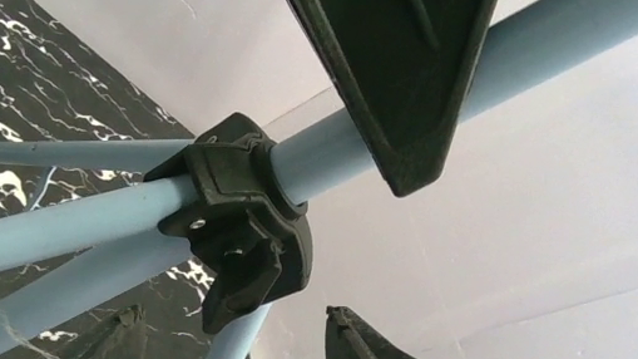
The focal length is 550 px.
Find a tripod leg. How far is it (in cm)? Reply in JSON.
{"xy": [119, 264], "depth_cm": 18.2}
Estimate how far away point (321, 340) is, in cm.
66.3
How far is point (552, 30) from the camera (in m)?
0.13
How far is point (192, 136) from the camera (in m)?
0.79
